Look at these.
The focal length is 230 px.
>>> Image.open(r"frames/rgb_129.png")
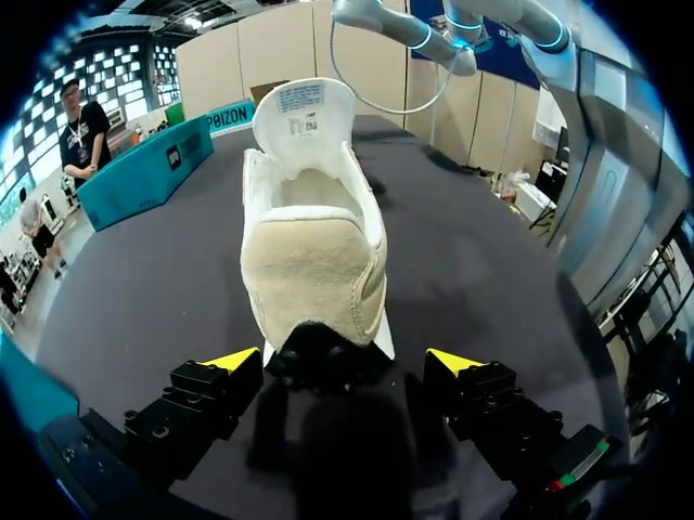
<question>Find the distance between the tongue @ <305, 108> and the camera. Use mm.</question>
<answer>143</answer>
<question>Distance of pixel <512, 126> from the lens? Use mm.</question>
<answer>1632</answer>
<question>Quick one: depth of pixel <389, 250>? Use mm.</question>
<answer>237</answer>
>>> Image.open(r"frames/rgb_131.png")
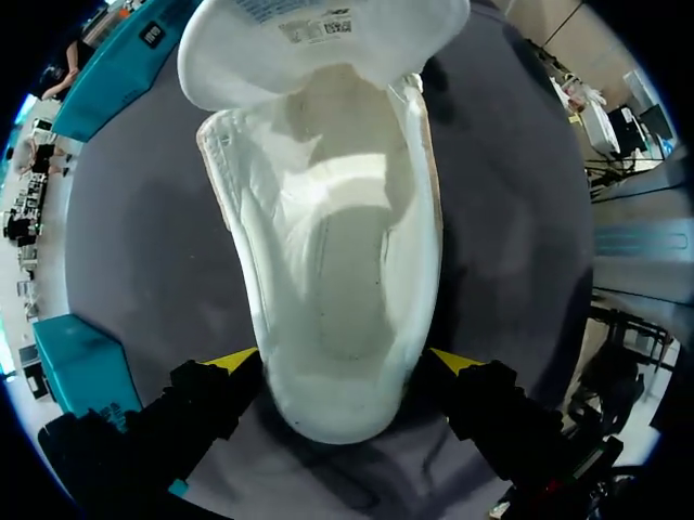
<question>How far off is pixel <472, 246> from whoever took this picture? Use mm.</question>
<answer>169</answer>
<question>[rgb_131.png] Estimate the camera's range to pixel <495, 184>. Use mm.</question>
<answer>164</answer>
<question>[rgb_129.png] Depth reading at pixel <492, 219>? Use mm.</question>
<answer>281</answer>
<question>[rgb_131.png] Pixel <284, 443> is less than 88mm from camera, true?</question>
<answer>No</answer>
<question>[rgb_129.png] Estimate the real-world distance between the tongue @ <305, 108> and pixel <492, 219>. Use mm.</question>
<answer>287</answer>
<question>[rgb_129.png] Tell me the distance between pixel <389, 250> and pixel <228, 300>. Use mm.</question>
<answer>170</answer>
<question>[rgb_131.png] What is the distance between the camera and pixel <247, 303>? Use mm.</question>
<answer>182</answer>
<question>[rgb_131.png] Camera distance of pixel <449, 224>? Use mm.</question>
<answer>169</answer>
